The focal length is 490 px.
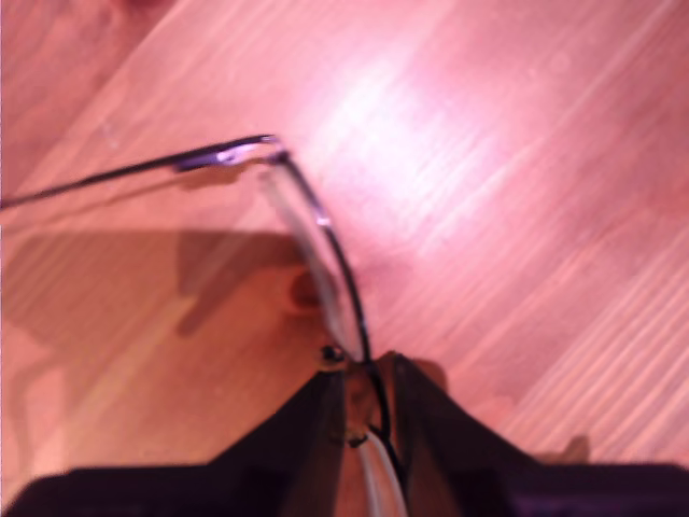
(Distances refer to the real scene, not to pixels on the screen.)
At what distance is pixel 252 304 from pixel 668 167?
0.124 metres

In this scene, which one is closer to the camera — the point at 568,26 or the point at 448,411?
the point at 448,411

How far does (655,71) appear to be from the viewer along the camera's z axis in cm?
13.6

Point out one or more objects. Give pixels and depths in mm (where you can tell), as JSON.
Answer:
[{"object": "glasses", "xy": [324, 260]}, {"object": "table", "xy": [484, 162], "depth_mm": 135}]

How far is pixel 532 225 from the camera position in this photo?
138 millimetres

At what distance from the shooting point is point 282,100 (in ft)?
0.424

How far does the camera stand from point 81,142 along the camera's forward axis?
126 mm

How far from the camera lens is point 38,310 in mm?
130

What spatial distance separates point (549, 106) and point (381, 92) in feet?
0.153

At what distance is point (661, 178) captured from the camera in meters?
0.139

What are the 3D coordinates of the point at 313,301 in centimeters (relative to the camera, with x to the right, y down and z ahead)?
(-1.1, 1.0, 13.5)

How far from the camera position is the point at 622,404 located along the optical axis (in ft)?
0.477

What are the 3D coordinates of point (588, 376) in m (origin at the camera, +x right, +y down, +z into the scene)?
(0.069, 0.033, 0.144)

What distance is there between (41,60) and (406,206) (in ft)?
0.331

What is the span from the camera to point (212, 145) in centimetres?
12.9

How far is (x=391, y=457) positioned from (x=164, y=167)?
10.1 centimetres

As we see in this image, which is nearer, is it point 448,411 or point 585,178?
point 448,411

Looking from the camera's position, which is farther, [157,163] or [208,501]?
[157,163]
